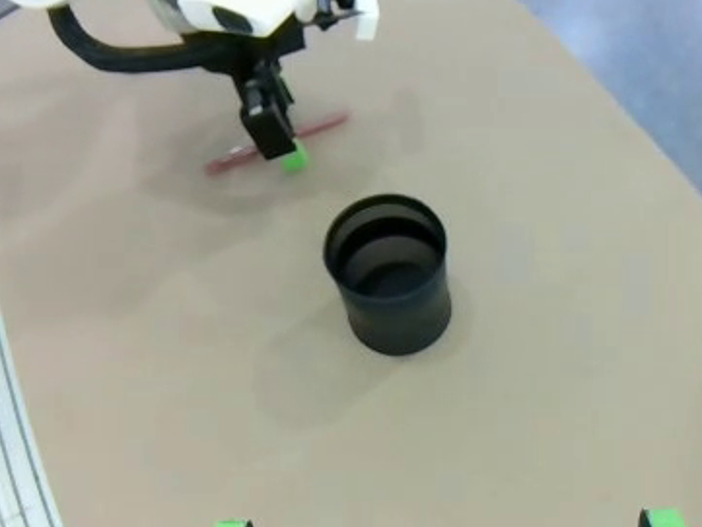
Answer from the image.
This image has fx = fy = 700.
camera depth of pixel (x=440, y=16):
70.9 cm
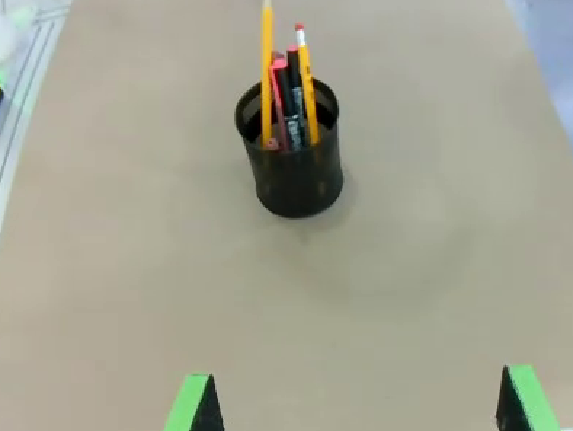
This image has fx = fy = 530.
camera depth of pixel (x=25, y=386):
42.3 cm
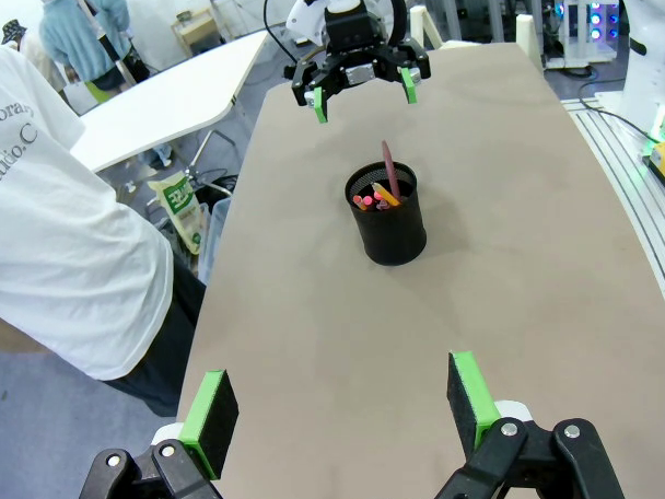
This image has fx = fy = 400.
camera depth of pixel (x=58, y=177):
52.3 cm
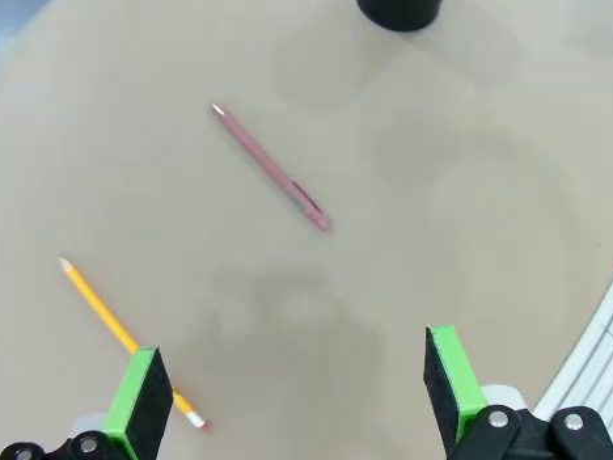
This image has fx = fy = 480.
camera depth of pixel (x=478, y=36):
41.0 cm
